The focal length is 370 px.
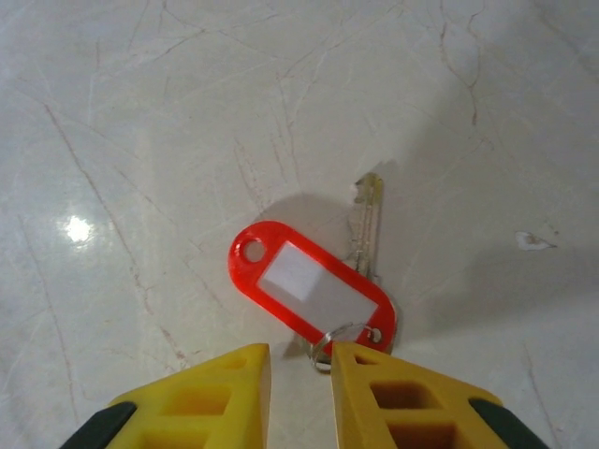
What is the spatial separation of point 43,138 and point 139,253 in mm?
44

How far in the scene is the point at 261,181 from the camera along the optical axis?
0.344ft

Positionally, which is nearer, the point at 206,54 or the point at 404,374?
the point at 404,374

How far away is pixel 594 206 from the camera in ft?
0.346

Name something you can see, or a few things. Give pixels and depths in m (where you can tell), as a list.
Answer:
- silver key (367, 229): 0.104 m
- small split ring (329, 345)

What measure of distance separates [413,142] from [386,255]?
34 millimetres

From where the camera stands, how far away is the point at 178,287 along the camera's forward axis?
0.100 metres

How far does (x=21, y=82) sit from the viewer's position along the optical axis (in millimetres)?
108

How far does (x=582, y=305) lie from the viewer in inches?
4.00

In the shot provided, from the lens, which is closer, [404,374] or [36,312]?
[404,374]

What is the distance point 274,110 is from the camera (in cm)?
10.8

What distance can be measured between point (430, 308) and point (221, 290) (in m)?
0.058

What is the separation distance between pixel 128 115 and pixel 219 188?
0.035 meters

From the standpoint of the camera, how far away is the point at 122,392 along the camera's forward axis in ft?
0.316

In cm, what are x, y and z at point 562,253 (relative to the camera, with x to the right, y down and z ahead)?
(7.6, 0.8, 10.3)

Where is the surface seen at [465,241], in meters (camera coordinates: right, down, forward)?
(0.048, 0.005, 0.104)

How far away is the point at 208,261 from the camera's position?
0.333ft
